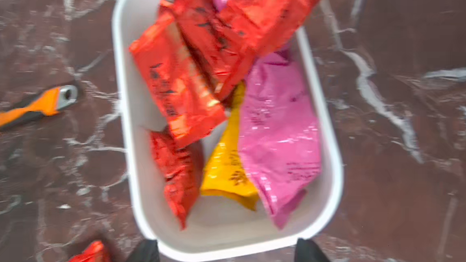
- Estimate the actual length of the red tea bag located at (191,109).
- Roughly 10.7 centimetres.
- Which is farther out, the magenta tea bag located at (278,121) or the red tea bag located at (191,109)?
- The red tea bag lies farther out.
